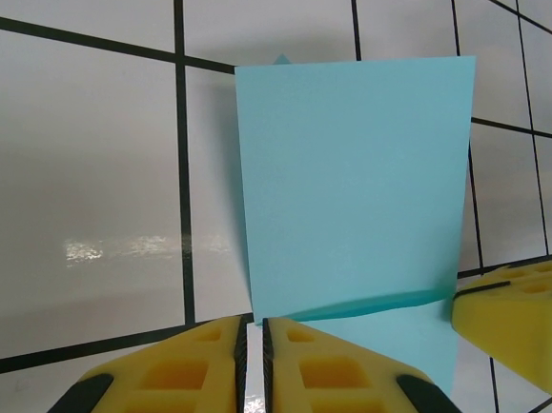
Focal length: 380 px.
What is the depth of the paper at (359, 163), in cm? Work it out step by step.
Real size: about 9.5 cm
Edges: (354, 63), (368, 301)
Size in pixels = sqrt((368 - 354)^2 + (301 - 63)^2) = 238 px
Distance from the camera = focal length * real size / size in pixels = 380 * 9.5 / 238 = 15.2 cm
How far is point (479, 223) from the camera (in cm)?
24.4
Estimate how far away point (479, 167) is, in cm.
25.1
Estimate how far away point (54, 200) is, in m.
0.12
